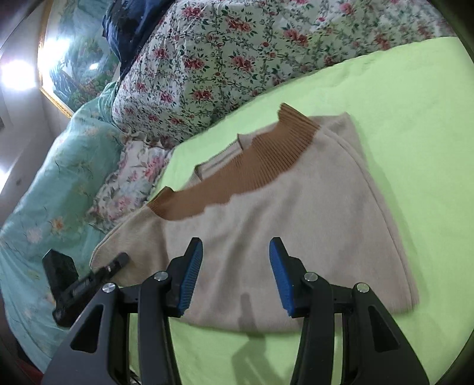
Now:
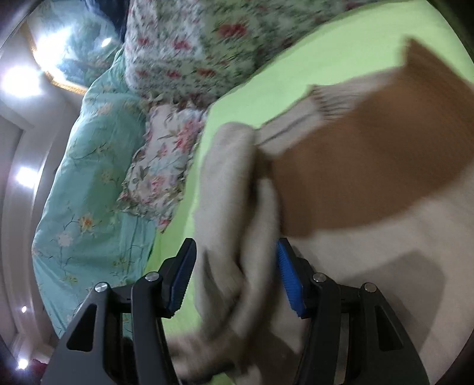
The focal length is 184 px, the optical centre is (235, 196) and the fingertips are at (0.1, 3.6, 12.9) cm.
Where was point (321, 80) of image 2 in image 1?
[244, 131]
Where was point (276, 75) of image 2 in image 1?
[223, 129]
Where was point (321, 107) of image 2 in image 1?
[240, 146]
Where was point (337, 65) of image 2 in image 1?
[255, 123]
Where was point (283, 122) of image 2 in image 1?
[221, 156]
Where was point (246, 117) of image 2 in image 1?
[199, 156]
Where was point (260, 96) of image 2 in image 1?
[211, 142]
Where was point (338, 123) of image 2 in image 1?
[245, 153]
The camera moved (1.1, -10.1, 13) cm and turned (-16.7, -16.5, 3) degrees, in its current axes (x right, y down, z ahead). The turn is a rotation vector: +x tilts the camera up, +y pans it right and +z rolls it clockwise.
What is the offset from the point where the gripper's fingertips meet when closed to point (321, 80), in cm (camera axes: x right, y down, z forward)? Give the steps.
Same point in image 1: (244, 131)
Lens distortion: too large to triangulate
Estimated depth ≈ 15.6 cm
Right of the camera ≈ 9.5 cm
Down from the camera ≈ -12.9 cm
Offset = (right, down, depth) - fingertips = (9.5, -12.9, 15.6) - (0.1, 3.6, 12.9) = (9.4, -16.5, 2.7) cm
Between the fingers? no
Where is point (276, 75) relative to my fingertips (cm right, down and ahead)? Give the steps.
Same point in image 1: (223, 129)
Lens distortion: too large to triangulate
Estimated depth ≈ 23.0 cm
Right of the camera ≈ 6.3 cm
Down from the camera ≈ -18.6 cm
Offset = (right, down, depth) - fingertips = (6.3, -18.6, 23.0) - (0.1, 3.6, 12.9) = (6.2, -22.2, 10.1) cm
Between the fingers? no
